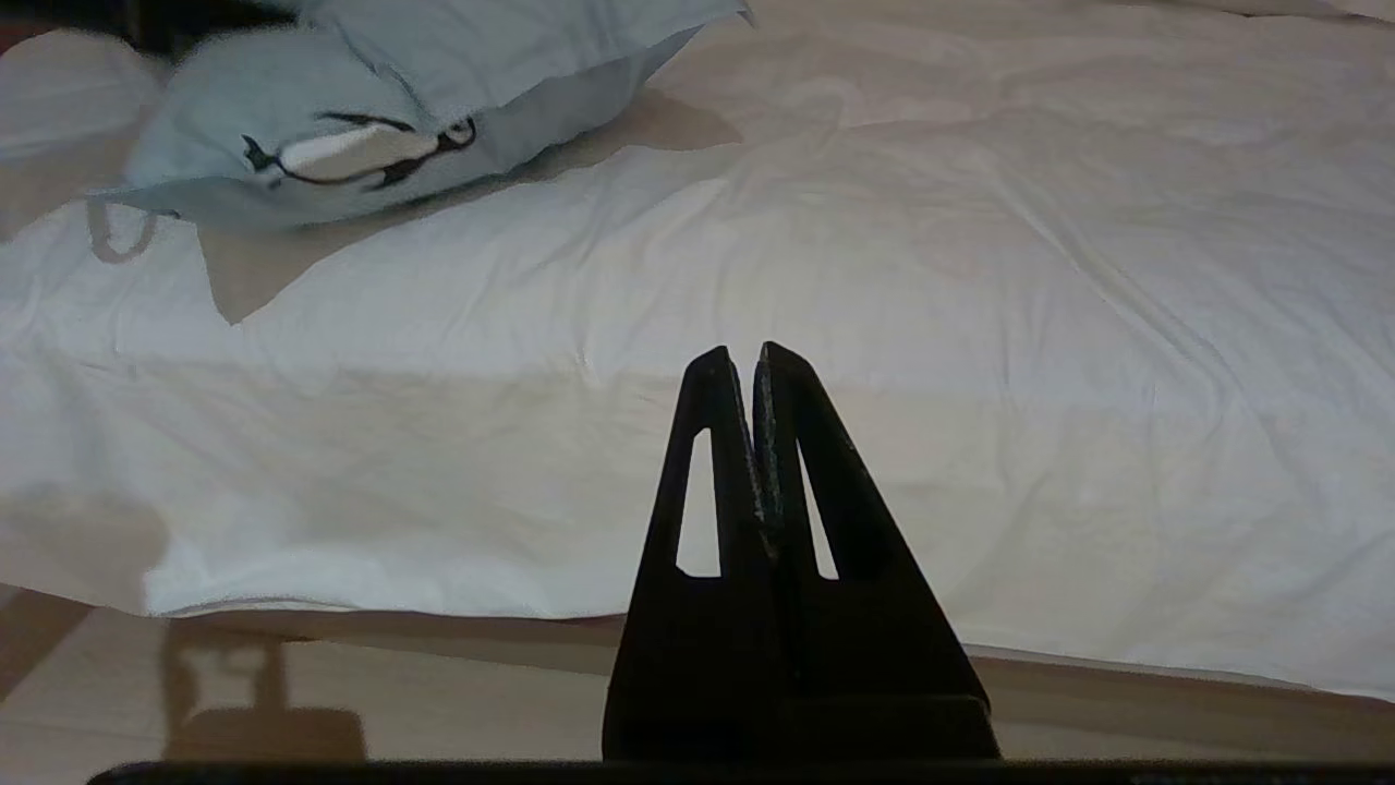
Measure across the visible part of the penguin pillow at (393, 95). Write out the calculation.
True size ~ 30.3 cm
Edges: (136, 149), (693, 34)
Size in the image = sqrt((693 - 136)**2 + (149 - 34)**2) = 569 px
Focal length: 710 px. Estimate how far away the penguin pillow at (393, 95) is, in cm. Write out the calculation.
Distance = focal length * true size / size in the image = 710 * 30.3 / 569 = 37.8 cm
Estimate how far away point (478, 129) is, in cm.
39.3
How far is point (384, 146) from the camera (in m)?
0.37
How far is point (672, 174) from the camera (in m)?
0.47
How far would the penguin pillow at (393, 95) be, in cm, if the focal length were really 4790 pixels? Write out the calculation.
Distance = focal length * true size / size in the image = 4790 * 30.3 / 569 = 255.1 cm
